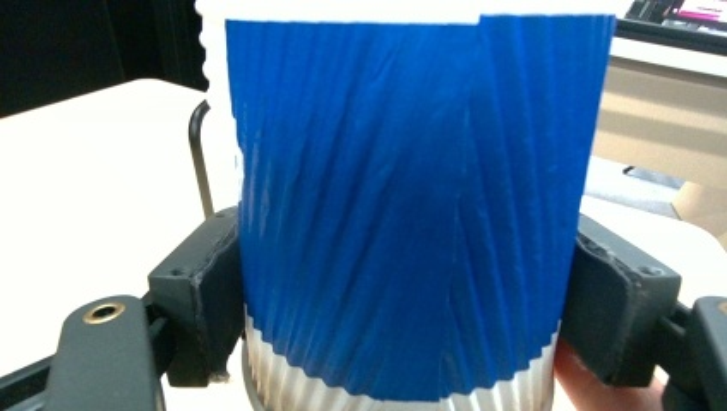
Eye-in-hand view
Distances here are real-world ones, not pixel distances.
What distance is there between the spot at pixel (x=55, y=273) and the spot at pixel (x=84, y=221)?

2.4 inches

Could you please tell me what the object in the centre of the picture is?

It is a ribbed blue and white cup.

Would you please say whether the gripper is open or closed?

Closed around an object.

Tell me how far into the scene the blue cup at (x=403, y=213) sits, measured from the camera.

1.9 inches

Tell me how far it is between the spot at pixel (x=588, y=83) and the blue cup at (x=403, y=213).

1.2 inches

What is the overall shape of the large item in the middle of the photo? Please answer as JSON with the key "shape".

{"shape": "tapered cylinder"}

